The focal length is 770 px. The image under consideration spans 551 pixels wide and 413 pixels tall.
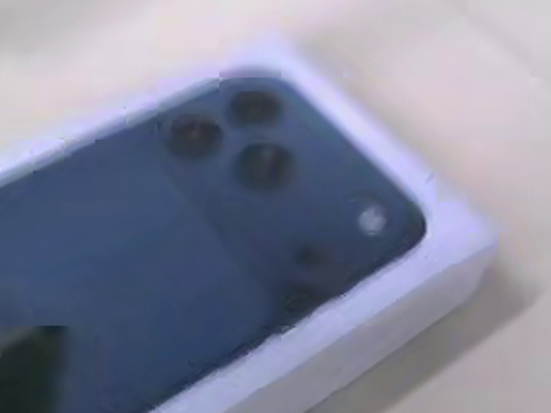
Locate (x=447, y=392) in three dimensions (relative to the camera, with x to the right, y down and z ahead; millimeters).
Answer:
(45, 48, 195)

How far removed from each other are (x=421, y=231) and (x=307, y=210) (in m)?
0.028

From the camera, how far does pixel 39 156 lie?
198mm

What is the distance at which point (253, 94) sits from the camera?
217 millimetres

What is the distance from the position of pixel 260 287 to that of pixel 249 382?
0.025 m

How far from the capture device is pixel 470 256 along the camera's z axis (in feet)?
0.611

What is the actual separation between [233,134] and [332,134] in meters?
0.026

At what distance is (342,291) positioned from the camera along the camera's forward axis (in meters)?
0.176

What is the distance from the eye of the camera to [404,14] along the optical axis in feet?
1.001

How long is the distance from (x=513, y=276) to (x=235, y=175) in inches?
3.42

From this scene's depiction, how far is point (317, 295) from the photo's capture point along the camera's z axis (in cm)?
17.5

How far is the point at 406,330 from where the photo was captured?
0.197 meters

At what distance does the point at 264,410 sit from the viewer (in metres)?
0.170

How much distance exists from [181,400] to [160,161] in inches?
2.67

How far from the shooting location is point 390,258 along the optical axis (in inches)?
7.19

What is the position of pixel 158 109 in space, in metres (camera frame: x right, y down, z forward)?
(-0.032, -0.026, 0.212)

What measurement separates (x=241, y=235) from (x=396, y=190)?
4.2cm

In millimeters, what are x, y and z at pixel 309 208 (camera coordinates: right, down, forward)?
(9, 1, 192)
